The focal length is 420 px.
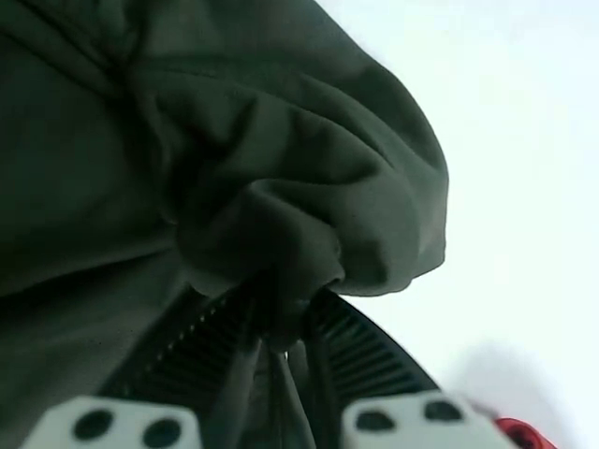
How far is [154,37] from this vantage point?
5.43 inches

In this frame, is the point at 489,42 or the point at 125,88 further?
the point at 489,42

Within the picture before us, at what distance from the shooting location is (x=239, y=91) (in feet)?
0.47

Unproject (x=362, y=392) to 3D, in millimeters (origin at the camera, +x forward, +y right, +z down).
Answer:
(86, 11, 34)

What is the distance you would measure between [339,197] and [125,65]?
0.08 m

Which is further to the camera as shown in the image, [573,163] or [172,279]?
[573,163]

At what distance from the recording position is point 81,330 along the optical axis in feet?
0.49

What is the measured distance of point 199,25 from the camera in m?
0.14

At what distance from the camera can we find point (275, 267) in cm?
13.4

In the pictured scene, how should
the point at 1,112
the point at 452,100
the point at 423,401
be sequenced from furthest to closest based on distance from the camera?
the point at 452,100 → the point at 1,112 → the point at 423,401

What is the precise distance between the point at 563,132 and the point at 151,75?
179 mm

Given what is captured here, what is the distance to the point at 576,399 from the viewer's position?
212mm

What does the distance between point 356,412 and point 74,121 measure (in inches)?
5.00

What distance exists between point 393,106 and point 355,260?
6.3cm

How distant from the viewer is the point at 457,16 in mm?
177

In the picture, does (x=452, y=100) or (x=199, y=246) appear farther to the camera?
(x=452, y=100)

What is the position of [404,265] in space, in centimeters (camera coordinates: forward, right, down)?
(14.4, 3.3, 1.4)

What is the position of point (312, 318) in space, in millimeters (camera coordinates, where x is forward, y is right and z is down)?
(116, 1, 26)

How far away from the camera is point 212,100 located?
141 mm

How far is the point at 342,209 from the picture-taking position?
134mm

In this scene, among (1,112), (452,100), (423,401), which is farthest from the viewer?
(452,100)

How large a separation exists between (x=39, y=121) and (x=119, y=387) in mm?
99

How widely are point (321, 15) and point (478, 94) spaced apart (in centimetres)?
7.7
